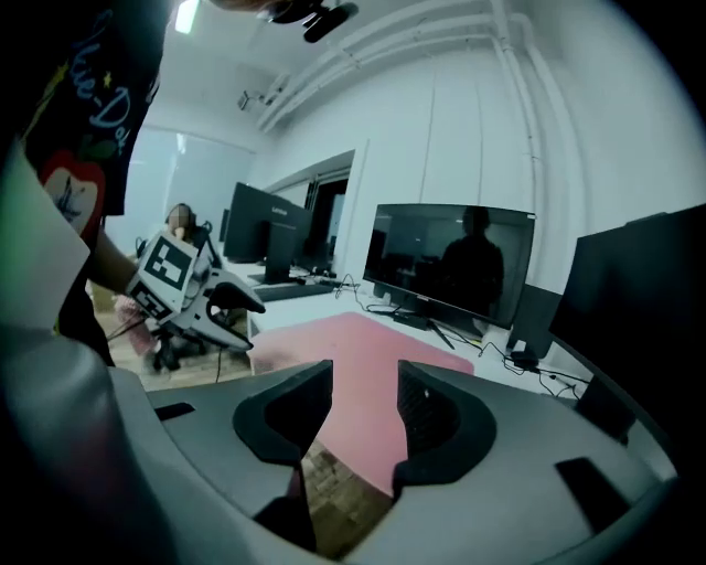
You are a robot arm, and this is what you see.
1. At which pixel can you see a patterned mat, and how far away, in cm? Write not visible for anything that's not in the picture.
not visible
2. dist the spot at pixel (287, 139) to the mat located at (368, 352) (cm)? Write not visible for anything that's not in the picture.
About 308.4 cm.
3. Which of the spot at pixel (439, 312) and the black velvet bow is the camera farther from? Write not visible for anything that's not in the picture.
not visible
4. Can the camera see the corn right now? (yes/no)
No.
